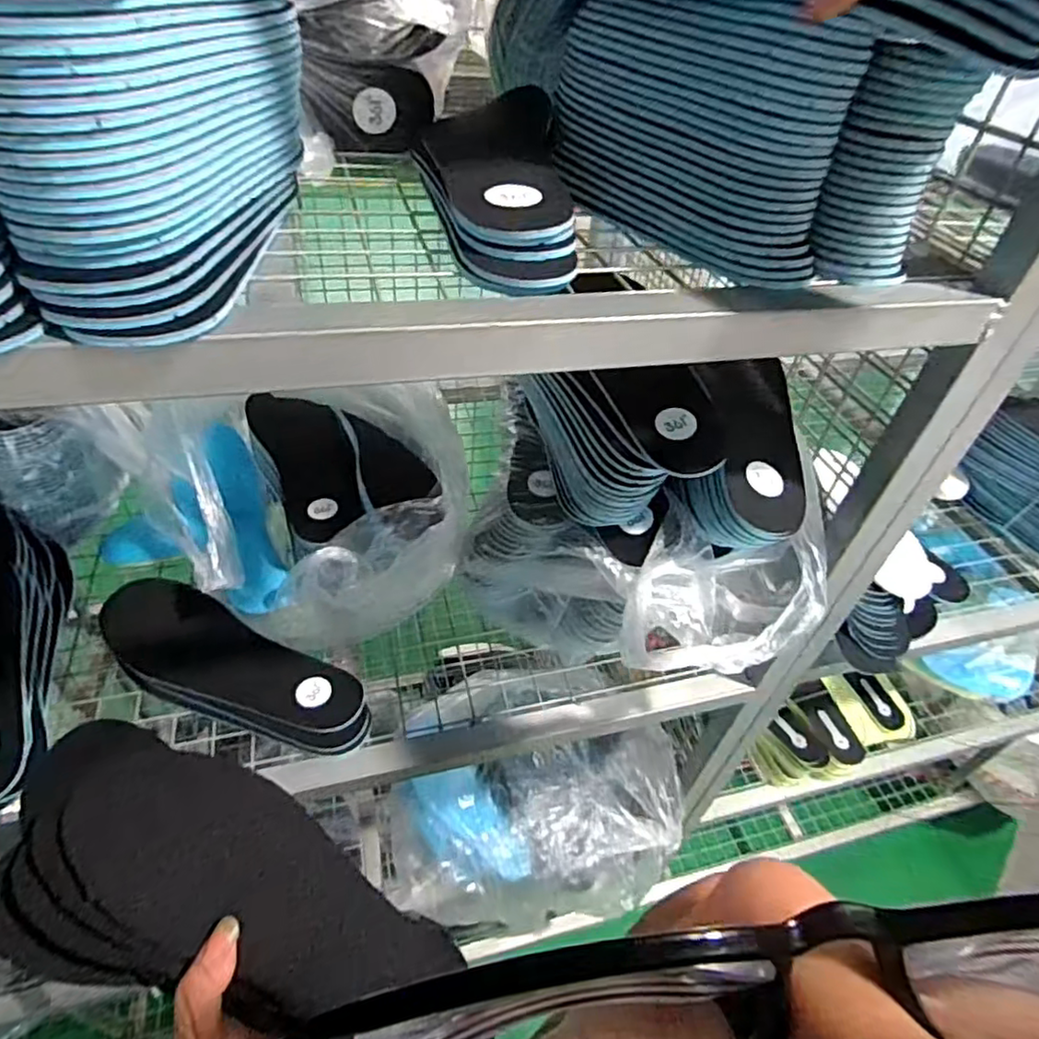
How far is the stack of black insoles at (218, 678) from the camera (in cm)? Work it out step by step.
Endpoints: (102, 604), (360, 746)
Real size ≈ 24.5 cm
Apparent size = √((360 − 102)² + (746 − 604)²) = 294 px
Focal length ≈ 640 px
Distance from the camera = focal length × real size ÷ apparent size = 640 × 24.5 ÷ 294 = 53.3 cm
